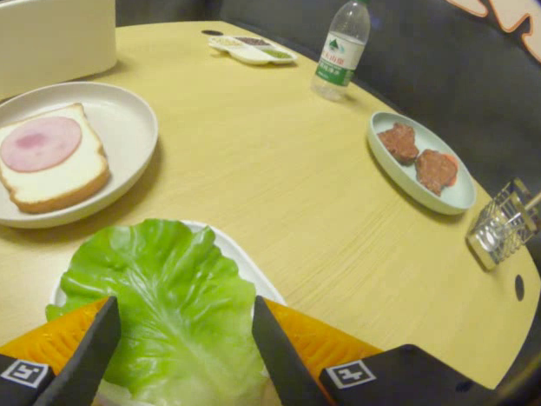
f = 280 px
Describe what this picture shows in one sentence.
A gripper with orange-lined jaws reaches toward a leaf of lettuce on a light wood-coloured table, with a slice of bread topped with pink meat, a dish of browned meat pieces, a plastic bottle and a wire basket around it.
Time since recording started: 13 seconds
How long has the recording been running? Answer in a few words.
13 seconds
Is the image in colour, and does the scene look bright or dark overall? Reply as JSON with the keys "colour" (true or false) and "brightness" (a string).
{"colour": true, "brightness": "bright"}
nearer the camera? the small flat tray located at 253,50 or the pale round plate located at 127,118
The pale round plate.
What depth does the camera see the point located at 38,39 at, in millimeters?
Maybe 205 millimeters.
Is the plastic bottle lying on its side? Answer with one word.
No
